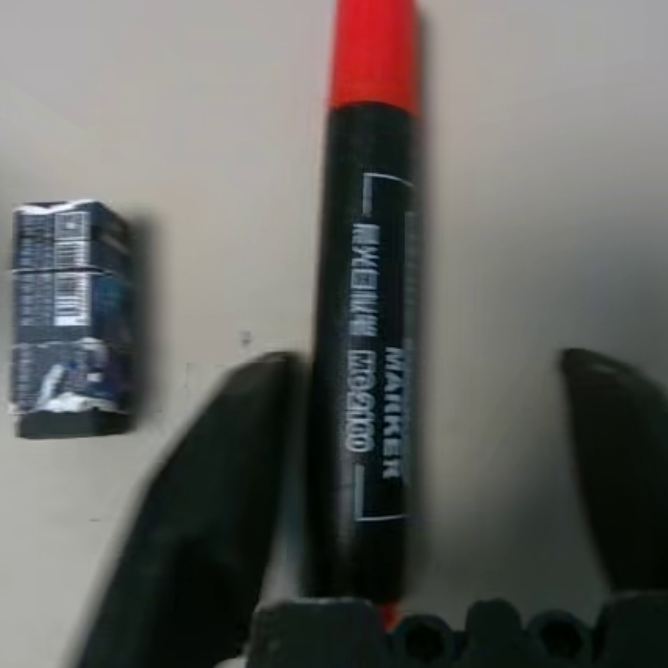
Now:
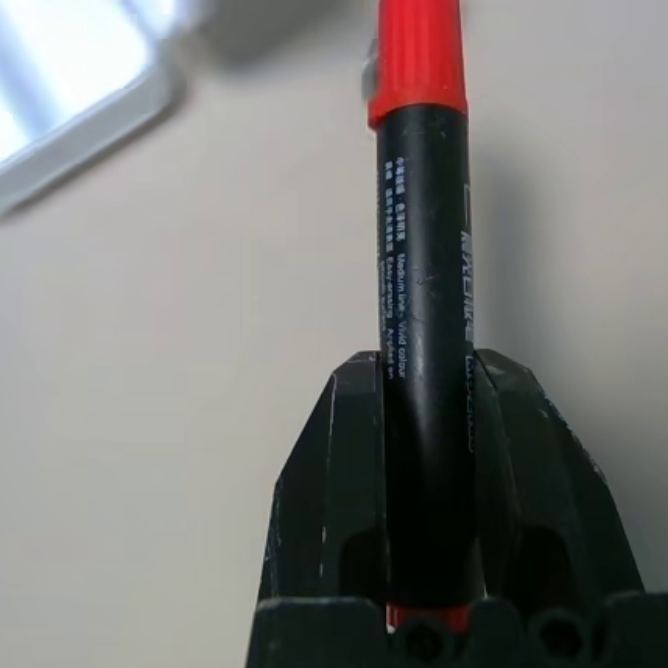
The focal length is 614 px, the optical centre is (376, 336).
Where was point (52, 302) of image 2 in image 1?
out of view
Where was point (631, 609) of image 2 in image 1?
on the gripper
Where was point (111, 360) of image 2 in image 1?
out of view
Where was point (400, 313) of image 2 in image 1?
moved
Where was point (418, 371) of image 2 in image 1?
moved
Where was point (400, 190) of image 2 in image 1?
moved
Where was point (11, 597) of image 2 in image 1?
out of view
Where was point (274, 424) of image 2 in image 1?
out of view
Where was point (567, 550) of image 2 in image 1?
on the gripper
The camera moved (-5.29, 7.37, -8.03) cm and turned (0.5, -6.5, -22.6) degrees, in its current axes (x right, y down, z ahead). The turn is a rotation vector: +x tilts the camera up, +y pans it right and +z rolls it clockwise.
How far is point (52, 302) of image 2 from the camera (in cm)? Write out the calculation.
In image 1: out of view, so can't triangulate
Estimated depth ~ 19.7 cm
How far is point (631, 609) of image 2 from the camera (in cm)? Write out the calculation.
In image 1: it moves with the camera, so can't triangulate
Estimated depth ~ 6.3 cm
